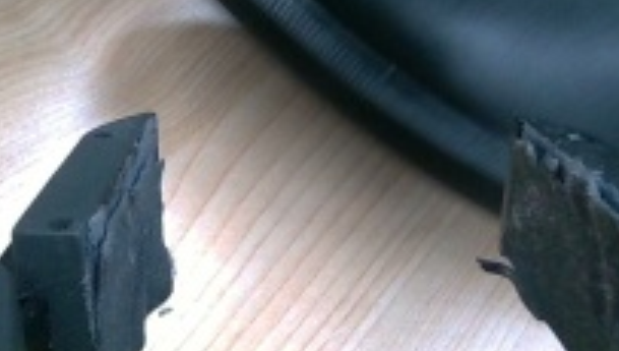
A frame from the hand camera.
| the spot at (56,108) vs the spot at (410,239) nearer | the spot at (56,108) |
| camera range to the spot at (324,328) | 19.8 centimeters |
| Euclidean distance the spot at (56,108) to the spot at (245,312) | 8.1 centimeters |
